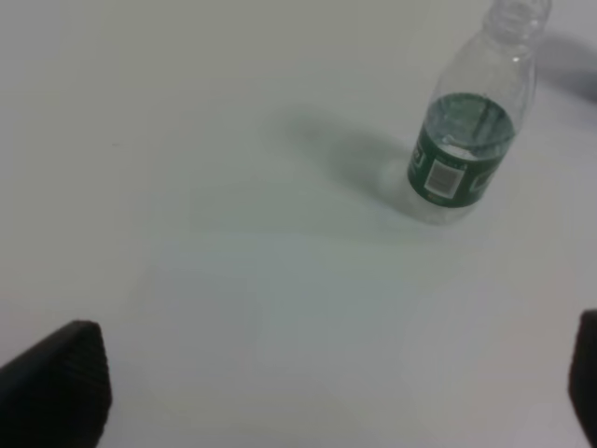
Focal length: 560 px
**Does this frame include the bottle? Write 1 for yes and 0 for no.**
1

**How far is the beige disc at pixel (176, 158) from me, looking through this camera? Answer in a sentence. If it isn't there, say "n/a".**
n/a

